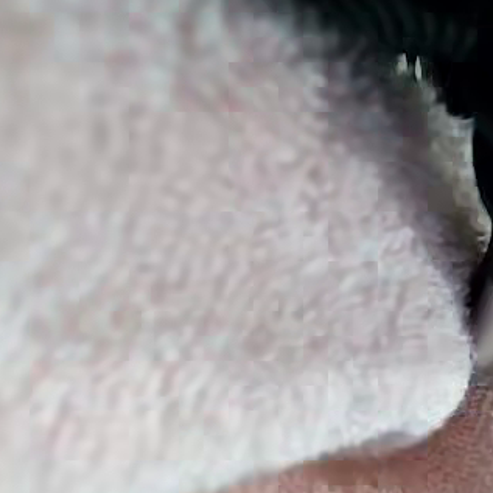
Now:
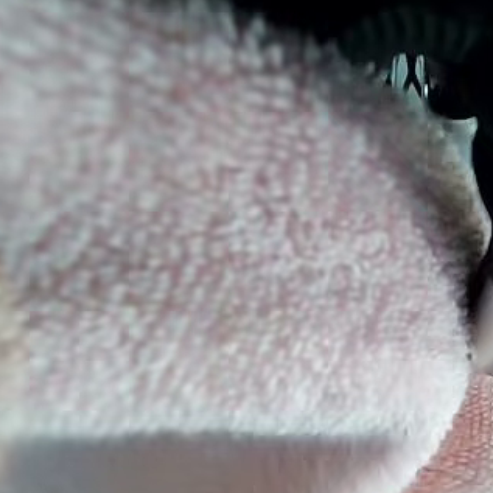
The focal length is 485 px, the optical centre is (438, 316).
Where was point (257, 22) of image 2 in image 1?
moved
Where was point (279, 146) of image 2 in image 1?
moved
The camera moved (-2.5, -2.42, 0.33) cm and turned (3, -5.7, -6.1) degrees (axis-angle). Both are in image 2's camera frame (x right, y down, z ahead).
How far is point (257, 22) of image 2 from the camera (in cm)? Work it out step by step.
Match in image 1: it moved, so can't triangulate
Estimated depth ≈ 7.3 cm
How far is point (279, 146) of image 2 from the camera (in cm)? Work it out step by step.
Match in image 1: it moved, so can't triangulate
Estimated depth ≈ 8.1 cm
